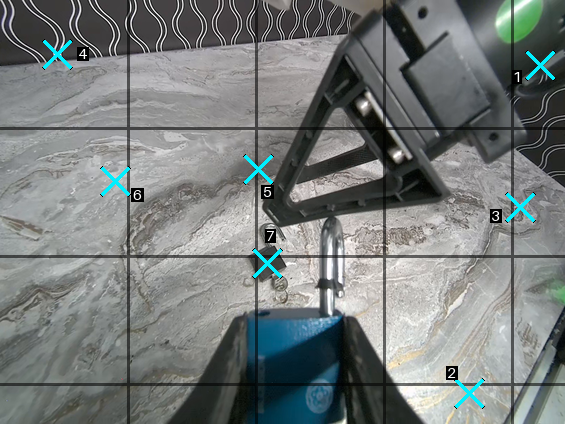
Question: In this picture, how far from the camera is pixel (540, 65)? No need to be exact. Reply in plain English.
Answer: Estimated at 3 inches.

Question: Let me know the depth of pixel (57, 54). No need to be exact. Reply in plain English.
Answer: Its depth is about 17 inches.

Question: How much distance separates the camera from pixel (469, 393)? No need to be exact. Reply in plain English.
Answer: It's 10 inches away.

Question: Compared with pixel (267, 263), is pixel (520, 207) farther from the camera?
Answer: yes

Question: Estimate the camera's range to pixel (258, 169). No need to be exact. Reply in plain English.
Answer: 14 inches from the camera.

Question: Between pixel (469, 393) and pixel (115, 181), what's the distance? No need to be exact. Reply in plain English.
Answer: ~18 inches

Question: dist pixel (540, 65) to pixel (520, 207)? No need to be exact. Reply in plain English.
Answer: Roughly 18 inches in a straight line.

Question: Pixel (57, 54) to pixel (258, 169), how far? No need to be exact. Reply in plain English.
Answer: Approximately 16 inches.

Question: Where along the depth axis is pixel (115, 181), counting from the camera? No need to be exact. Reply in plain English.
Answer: Somewhere near 12 inches.

